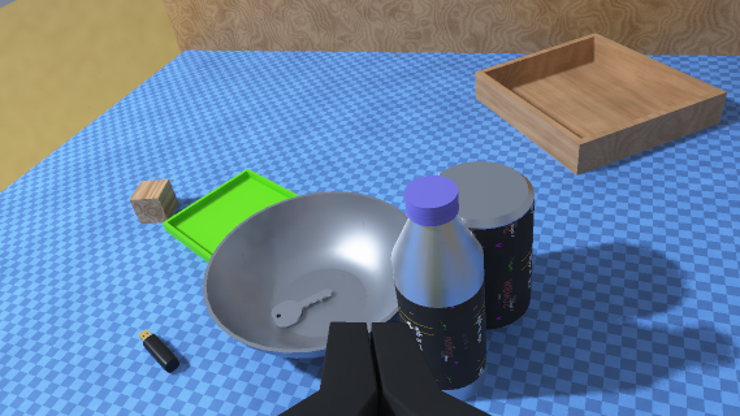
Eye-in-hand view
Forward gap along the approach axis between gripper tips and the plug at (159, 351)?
31.5 cm.
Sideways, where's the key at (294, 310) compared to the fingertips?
Left 3.4 cm.
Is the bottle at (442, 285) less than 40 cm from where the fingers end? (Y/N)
Y.
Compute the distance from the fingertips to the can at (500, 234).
27.5 cm.
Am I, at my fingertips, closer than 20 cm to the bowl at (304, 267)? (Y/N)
N.
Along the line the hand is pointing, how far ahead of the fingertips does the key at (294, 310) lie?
33.6 cm.
